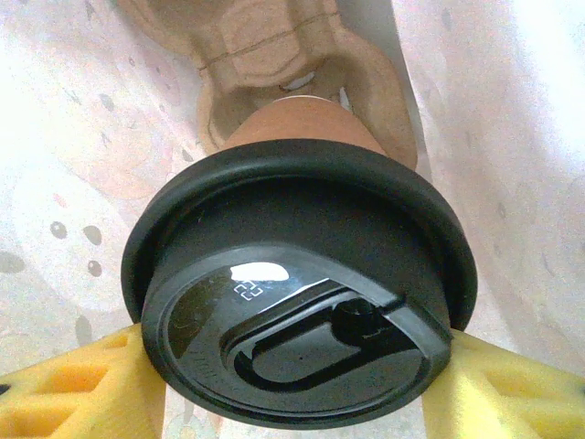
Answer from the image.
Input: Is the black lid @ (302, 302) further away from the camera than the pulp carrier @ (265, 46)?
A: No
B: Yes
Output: A
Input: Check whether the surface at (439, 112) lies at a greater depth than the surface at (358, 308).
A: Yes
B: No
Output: A
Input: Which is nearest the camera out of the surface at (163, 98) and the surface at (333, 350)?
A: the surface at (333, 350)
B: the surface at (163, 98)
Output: A
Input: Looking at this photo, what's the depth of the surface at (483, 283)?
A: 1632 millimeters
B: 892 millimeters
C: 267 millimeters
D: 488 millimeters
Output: C
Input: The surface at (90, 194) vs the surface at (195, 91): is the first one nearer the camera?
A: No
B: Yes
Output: A
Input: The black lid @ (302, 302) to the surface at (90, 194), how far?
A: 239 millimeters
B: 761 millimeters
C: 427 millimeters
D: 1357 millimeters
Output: A
